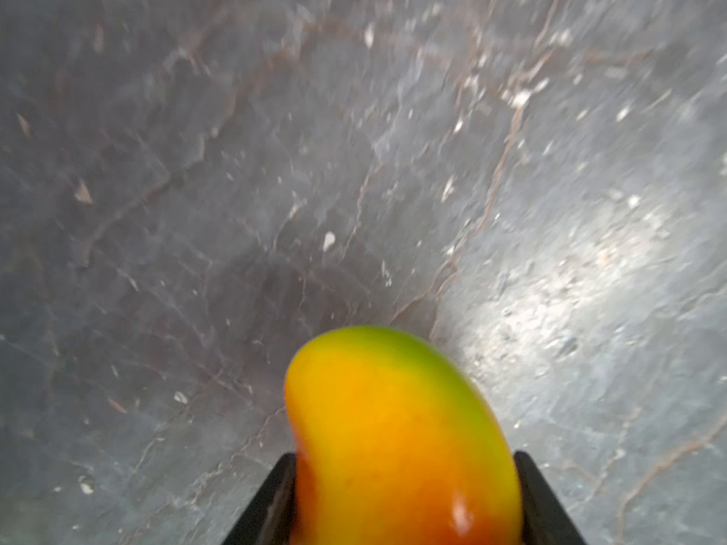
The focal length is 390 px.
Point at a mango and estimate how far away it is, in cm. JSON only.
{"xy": [409, 517], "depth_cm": 6.5}
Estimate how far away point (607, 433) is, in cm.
13.7
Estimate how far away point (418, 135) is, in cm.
12.0
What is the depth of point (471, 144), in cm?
12.1
